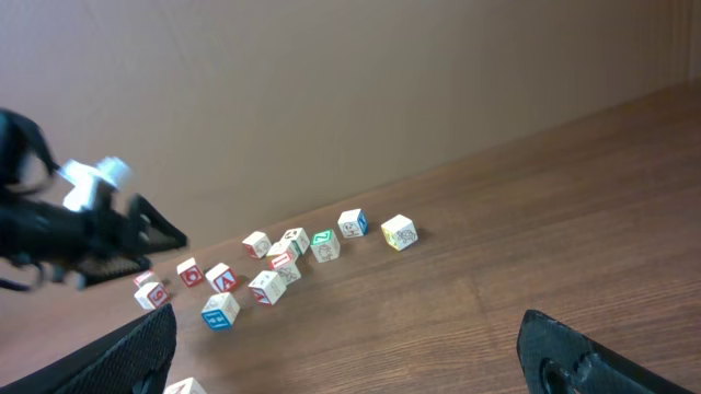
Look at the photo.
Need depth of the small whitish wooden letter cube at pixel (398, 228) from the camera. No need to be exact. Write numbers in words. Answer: Seventeen inches
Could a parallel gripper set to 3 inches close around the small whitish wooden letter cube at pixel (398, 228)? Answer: Yes
